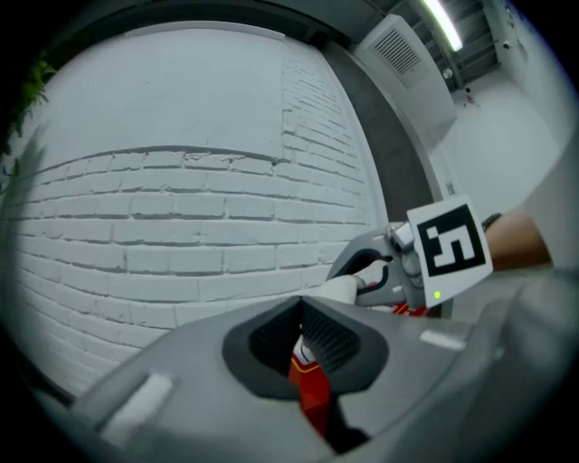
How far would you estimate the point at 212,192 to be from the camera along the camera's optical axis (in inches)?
11.50

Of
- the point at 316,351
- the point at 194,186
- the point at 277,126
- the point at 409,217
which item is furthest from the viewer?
the point at 277,126

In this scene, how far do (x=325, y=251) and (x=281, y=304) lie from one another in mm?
321

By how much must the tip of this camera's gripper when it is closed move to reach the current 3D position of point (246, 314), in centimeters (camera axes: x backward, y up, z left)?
(3.7, 0.1, 3.7)

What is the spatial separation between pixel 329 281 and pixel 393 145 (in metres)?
0.661

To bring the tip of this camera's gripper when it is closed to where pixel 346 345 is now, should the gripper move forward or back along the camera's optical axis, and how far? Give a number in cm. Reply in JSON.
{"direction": "back", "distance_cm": 5.5}

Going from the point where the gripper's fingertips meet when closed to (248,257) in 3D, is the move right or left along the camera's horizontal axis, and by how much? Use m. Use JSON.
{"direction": "left", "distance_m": 0.115}

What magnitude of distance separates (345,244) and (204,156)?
1.605ft

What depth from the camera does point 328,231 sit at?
41.7cm

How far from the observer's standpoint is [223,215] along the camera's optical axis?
0.976 feet

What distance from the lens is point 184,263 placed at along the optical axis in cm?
24.4

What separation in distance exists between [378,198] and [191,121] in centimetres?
74.0

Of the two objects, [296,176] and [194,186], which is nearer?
[194,186]

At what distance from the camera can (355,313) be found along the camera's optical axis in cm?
7.3

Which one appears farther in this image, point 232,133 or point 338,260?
point 232,133

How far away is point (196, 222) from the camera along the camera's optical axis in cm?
26.9

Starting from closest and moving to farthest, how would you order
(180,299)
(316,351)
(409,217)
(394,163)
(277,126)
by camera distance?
1. (316,351)
2. (409,217)
3. (180,299)
4. (277,126)
5. (394,163)

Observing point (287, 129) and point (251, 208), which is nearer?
point (251, 208)

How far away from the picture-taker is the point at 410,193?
0.426 m

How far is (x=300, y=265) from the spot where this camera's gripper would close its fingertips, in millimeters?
254

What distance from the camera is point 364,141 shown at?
58.6cm

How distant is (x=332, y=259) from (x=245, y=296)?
0.266 m

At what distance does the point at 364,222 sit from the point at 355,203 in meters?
0.081

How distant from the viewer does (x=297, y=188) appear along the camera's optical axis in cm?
39.4

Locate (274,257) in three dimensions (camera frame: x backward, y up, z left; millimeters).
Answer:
(-333, -70, 48)

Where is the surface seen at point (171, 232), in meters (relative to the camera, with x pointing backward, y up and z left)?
(-0.241, -0.008, 0.269)

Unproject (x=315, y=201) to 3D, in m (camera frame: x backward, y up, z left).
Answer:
(-0.414, 0.087, -0.066)
